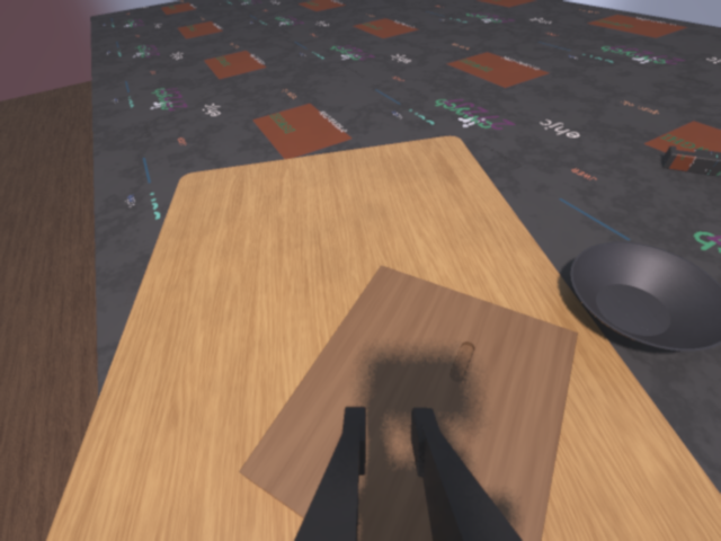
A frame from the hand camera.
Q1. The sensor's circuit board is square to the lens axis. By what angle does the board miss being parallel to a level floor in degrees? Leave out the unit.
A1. 43

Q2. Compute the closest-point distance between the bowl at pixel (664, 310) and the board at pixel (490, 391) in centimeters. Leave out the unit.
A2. 1.5

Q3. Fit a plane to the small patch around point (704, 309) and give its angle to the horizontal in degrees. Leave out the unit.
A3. 43

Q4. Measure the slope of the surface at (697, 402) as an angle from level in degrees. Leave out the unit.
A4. 0

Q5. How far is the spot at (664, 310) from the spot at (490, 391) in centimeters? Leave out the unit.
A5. 15.5

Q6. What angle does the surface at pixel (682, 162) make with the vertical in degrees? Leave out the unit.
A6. 0

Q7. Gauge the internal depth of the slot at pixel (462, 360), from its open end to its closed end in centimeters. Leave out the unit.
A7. 0.4

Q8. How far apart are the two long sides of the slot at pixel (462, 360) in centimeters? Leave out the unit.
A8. 0.9

